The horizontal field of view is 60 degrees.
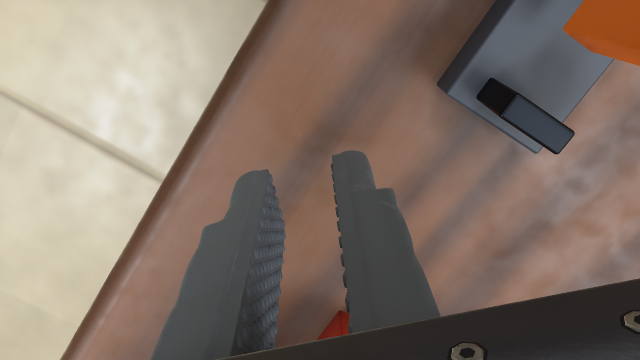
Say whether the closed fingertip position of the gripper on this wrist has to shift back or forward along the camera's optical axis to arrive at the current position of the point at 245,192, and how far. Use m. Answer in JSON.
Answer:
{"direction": "back", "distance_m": 0.022}

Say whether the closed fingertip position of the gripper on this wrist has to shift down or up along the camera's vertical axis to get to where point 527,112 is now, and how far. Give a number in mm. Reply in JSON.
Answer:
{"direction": "up", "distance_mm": 39}

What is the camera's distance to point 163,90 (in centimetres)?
115.0

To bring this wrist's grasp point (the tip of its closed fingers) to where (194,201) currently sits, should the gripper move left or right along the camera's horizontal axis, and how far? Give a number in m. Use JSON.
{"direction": "left", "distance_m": 0.081}

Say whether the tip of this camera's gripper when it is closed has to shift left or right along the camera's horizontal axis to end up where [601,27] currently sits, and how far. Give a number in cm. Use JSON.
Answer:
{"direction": "right", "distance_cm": 12.9}

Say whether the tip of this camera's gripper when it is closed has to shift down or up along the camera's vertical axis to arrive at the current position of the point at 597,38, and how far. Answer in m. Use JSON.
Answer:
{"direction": "up", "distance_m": 0.067}

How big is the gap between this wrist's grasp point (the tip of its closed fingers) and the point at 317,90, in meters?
0.174

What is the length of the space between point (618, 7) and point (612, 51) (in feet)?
0.062

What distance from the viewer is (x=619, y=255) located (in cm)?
39.5

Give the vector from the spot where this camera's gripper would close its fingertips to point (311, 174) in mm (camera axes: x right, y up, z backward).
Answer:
(-2, 8, -183)

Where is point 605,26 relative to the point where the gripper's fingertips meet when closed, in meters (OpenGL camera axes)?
(0.129, 0.072, -0.057)

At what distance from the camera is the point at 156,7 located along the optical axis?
1091mm

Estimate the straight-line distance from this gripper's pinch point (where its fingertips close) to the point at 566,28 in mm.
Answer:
173

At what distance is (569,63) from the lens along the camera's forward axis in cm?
31.5

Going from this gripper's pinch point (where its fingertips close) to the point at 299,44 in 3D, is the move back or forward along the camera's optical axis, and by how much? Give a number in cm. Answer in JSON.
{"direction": "forward", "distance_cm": 15.3}

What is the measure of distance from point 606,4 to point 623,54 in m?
0.028

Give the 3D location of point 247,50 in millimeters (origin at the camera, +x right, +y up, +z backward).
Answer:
(-45, 80, -343)

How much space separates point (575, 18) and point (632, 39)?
57 mm

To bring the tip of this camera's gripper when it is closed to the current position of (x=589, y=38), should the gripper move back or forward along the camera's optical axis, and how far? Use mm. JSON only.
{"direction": "forward", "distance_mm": 68}

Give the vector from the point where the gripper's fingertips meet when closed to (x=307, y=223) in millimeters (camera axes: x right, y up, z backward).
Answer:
(-5, -25, -196)
